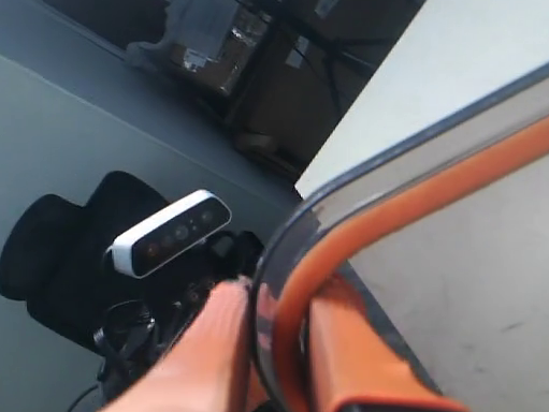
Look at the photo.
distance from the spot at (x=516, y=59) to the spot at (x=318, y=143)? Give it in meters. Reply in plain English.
Best guess: 1.25 meters.
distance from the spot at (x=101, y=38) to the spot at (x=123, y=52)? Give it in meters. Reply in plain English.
Best guess: 0.12 meters.
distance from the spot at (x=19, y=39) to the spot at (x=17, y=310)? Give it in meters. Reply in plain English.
Best guess: 0.82 meters.
